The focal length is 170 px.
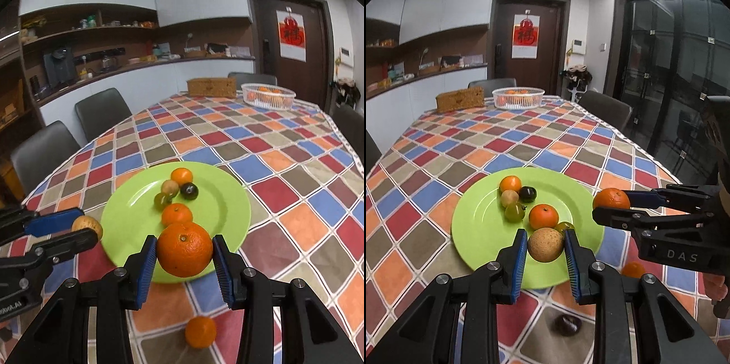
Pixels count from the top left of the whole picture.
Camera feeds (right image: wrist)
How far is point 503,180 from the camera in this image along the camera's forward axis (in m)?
0.271

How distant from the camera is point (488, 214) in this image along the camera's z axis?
0.799 feet

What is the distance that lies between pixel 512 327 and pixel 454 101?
896 millimetres

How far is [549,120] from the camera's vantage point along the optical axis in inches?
24.62

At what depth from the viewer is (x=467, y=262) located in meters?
0.166

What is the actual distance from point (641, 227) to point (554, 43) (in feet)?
8.370

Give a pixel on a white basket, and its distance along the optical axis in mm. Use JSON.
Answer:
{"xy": [518, 97], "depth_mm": 726}

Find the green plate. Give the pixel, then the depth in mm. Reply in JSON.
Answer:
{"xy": [480, 232], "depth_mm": 213}

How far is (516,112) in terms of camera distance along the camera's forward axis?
0.679m

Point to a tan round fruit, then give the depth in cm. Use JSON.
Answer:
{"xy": [546, 244], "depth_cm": 11.2}

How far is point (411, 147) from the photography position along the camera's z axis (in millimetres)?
422

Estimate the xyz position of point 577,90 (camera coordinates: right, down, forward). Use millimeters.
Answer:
(368, -1135, 1914)

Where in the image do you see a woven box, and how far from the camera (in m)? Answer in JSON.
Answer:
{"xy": [460, 98], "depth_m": 0.699}

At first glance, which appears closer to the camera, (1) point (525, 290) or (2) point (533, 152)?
(1) point (525, 290)

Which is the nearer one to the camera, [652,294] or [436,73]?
[652,294]

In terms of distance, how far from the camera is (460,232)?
0.652ft

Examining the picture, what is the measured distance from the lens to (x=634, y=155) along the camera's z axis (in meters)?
0.470

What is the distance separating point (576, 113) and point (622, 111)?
0.221 metres

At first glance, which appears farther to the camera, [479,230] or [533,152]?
[533,152]

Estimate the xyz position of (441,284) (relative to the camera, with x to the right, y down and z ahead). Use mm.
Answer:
(-51, 48, 59)

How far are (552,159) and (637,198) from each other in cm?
25.8

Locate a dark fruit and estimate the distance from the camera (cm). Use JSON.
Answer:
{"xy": [567, 324], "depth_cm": 12.4}
